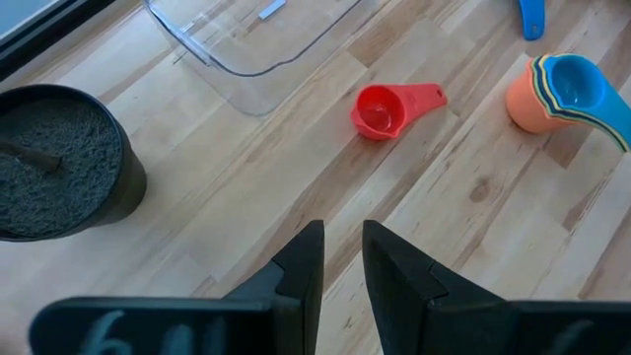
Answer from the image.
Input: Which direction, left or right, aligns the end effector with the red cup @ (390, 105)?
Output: right
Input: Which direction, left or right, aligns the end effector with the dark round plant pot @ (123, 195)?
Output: left
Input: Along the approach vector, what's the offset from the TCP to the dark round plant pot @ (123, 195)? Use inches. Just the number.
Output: 6.1
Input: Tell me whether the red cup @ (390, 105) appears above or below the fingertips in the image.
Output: above
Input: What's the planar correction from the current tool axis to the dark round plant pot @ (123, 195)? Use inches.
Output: 7.0 to the left, 2.0 down
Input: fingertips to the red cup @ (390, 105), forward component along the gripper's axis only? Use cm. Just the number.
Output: 28.0
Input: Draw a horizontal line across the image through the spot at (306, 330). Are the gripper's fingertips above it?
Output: yes
